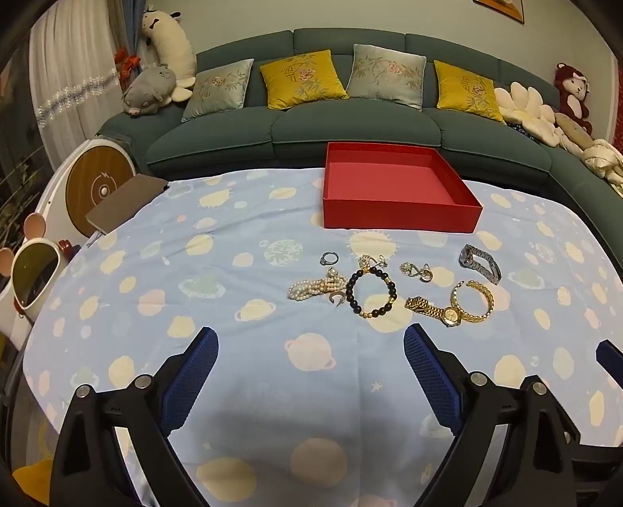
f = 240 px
From where the picture was taken, pixel x=250, y=180 is about forty-eight centimetres away.
From where the picture was taken, pixel x=117, y=377 is about nineteen centimetres away.
Seen from the camera, pixel x=460, y=107 lies at a depth of ninety-six centimetres.
Pixel x=487, y=229 is at a depth of thirty-three centimetres.
The depth of pixel x=402, y=444 is fifteen centimetres.
The estimated depth of pixel x=456, y=133 from the camera is eighty-one centimetres.
